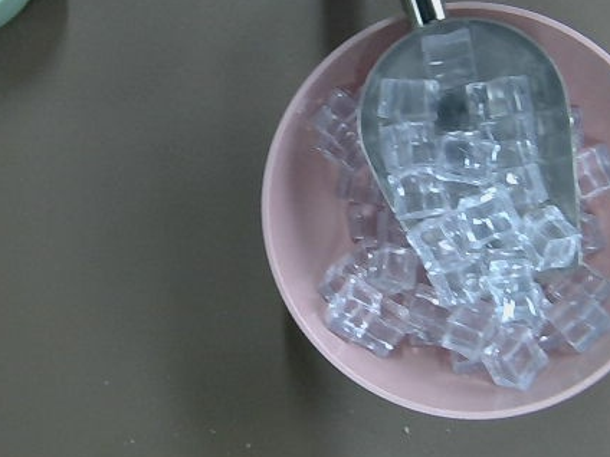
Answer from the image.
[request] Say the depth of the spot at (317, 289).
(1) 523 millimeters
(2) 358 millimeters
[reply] (2) 358 millimeters
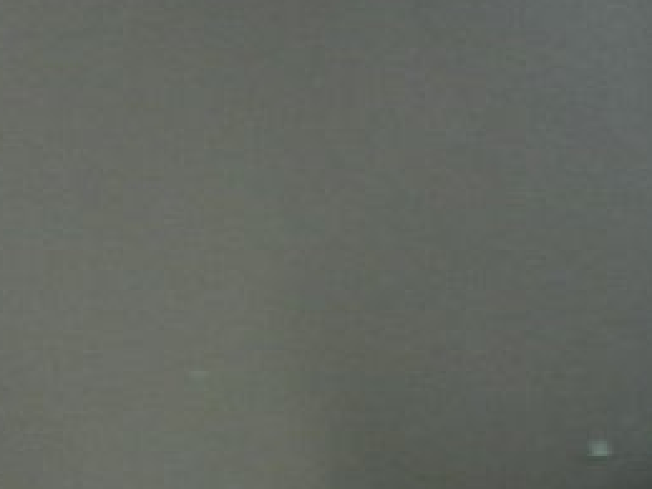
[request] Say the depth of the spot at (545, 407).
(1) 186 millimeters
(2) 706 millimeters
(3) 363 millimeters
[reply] (1) 186 millimeters
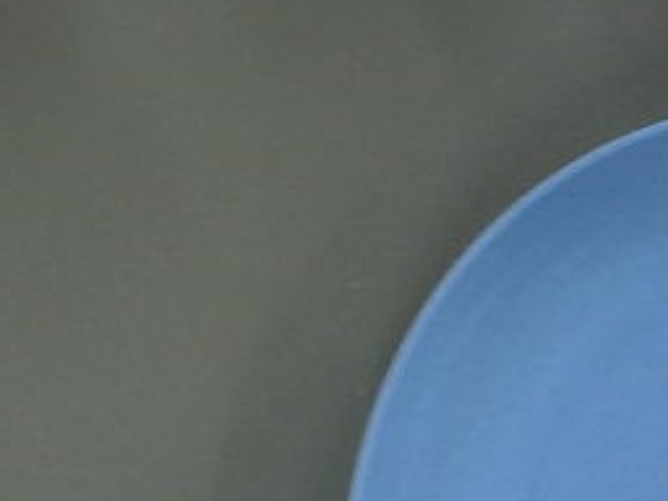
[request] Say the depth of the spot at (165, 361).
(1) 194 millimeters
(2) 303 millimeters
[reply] (2) 303 millimeters
